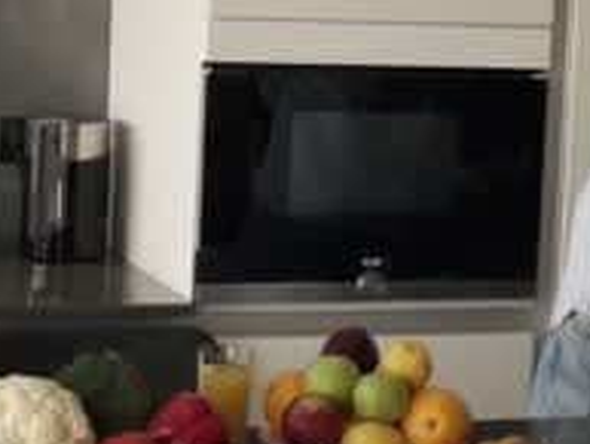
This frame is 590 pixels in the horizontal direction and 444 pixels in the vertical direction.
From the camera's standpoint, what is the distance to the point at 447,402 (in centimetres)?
276

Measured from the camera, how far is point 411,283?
4.23 m

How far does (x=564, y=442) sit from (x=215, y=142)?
1246 millimetres

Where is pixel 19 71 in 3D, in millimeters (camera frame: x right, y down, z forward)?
(-527, -286, 4615)

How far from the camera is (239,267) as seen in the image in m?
4.11

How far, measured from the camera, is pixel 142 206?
4.40 metres

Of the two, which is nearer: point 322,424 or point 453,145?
point 322,424

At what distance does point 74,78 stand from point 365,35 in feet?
2.55

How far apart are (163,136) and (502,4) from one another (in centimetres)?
64

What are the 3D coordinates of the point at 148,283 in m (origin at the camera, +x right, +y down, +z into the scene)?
(-0.26, 0.11, 4.25)

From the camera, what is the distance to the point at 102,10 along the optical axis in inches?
183

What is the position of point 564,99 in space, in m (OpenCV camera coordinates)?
(0.47, -0.21, 4.26)

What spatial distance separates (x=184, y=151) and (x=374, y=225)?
36 centimetres

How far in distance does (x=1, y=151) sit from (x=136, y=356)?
832 millimetres

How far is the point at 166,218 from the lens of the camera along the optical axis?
4241 millimetres

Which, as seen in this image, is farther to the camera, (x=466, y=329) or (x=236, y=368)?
(x=466, y=329)

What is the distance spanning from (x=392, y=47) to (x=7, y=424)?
172 cm

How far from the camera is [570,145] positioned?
4.27 meters

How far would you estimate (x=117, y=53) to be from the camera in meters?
4.60

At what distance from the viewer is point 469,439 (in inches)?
113

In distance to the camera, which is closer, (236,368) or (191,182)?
(236,368)
